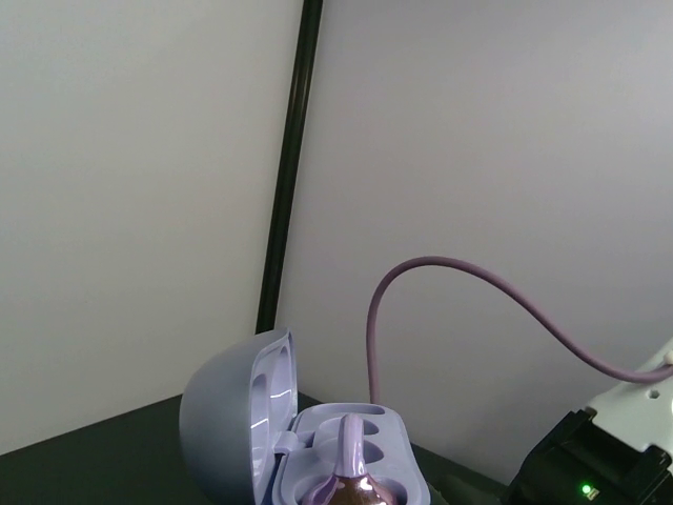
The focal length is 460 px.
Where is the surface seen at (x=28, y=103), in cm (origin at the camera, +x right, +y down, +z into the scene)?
(-36.1, -17.5, 54.3)

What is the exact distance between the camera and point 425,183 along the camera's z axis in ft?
2.601

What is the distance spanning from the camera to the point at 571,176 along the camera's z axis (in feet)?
2.200

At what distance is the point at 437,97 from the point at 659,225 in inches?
15.36

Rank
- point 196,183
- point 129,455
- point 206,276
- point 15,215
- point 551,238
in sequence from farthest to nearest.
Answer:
1. point 206,276
2. point 196,183
3. point 551,238
4. point 129,455
5. point 15,215

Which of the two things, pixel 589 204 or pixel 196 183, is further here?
pixel 196 183

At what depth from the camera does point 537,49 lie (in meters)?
0.690

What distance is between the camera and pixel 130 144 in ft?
2.164

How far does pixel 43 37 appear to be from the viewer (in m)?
0.541

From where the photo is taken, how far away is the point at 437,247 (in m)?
0.785

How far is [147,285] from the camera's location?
734 millimetres

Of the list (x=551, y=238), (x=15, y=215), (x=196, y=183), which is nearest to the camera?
(x=15, y=215)

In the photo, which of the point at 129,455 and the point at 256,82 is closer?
the point at 129,455

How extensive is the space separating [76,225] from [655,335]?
80.5 centimetres

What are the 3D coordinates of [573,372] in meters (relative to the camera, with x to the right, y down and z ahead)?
(0.357, 0.182, 0.675)

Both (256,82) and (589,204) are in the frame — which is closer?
(589,204)

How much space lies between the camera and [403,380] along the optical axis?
32.38 inches

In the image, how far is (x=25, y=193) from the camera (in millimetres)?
560

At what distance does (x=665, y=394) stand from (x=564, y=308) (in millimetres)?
438

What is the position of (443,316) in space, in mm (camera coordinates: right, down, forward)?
(184, 110, 781)

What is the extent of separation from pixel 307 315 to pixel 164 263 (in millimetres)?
310

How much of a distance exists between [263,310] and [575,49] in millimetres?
733

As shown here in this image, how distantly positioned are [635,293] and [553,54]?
1.220ft
